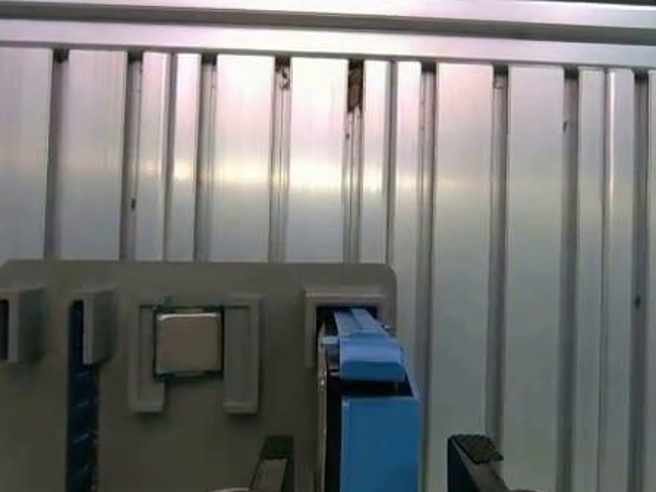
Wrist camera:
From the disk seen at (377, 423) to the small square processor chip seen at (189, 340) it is 0.163 metres.
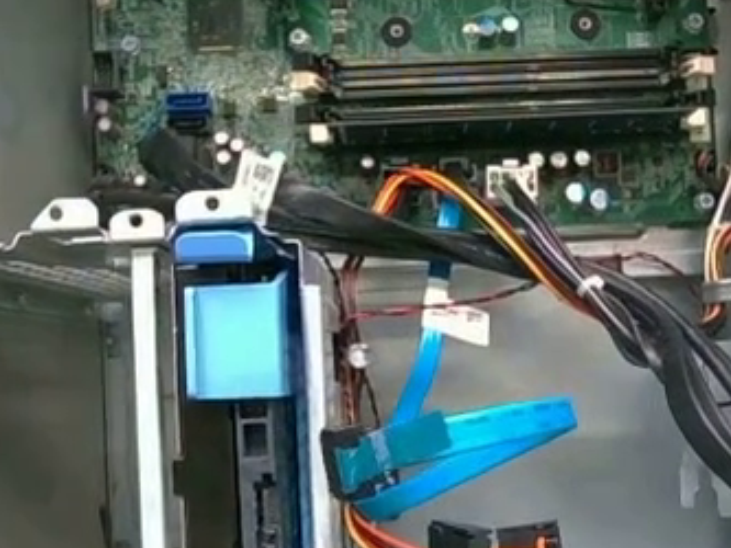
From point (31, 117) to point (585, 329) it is 0.219 metres.
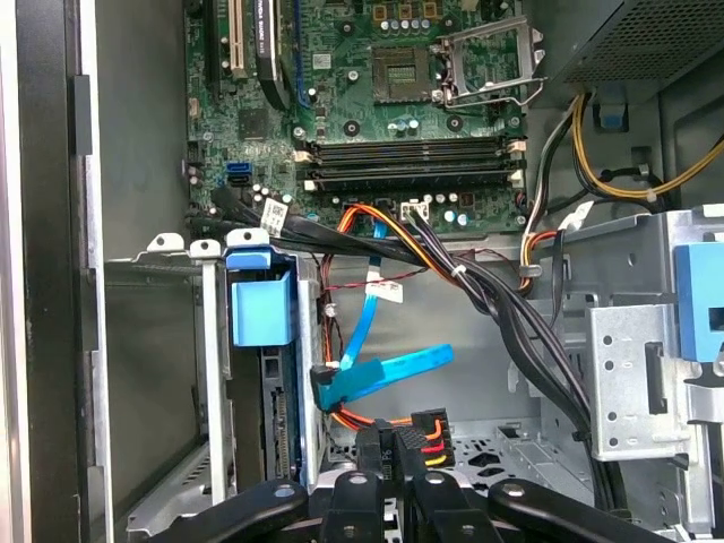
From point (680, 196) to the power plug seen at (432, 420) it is 0.253 metres.
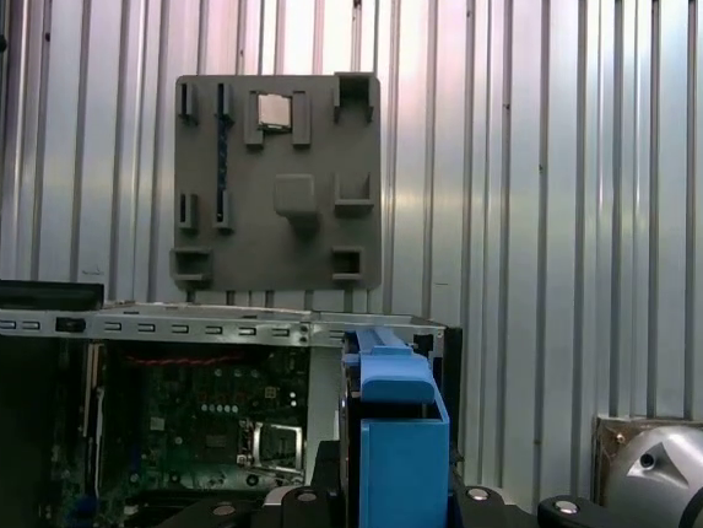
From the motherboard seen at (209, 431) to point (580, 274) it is 0.408 metres.
